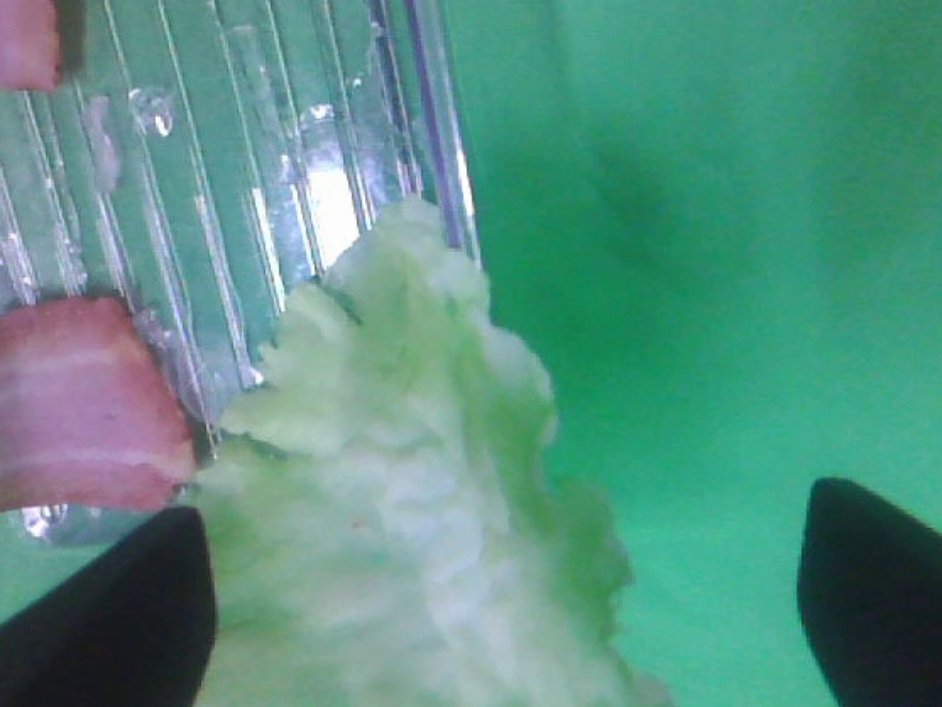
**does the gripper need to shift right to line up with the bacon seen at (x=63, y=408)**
No.

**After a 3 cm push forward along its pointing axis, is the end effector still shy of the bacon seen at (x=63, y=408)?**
Yes.

